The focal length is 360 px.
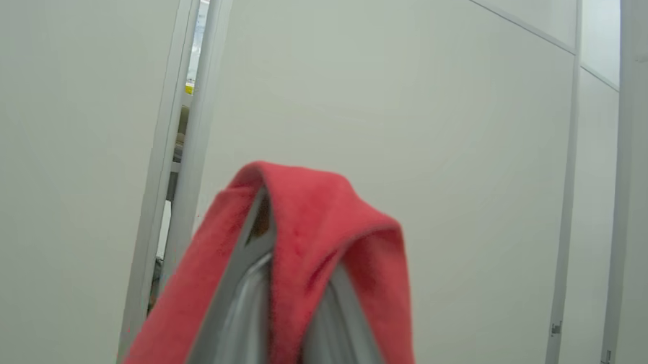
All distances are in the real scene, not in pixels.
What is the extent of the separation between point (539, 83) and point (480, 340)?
0.709 metres

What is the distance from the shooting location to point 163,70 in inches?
19.62

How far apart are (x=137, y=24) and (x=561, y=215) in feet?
3.953

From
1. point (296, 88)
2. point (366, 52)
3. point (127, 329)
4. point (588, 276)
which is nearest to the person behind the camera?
point (127, 329)

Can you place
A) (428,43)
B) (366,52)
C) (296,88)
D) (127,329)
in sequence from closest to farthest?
1. (127,329)
2. (296,88)
3. (366,52)
4. (428,43)

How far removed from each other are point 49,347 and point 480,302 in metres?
0.902

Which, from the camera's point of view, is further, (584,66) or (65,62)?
(584,66)

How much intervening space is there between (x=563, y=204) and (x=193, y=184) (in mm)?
1080

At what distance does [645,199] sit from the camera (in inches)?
36.60

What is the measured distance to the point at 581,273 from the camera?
106.2cm

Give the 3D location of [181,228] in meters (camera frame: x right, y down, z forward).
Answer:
(-0.218, 0.072, 0.520)

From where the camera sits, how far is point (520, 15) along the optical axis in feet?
3.128

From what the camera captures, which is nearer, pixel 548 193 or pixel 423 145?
pixel 423 145

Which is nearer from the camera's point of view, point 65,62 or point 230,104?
point 65,62

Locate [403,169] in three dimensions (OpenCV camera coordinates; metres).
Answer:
(0.163, -0.026, 0.758)

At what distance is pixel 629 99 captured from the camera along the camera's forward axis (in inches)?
36.17

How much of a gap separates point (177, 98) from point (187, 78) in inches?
1.38

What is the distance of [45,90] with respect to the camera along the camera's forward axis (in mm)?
416

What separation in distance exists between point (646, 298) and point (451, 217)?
559 millimetres

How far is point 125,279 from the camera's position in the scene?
48.1cm

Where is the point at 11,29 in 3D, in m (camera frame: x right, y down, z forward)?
(-0.393, -0.192, 0.391)

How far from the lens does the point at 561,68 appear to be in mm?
1081

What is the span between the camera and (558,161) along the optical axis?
43.04 inches
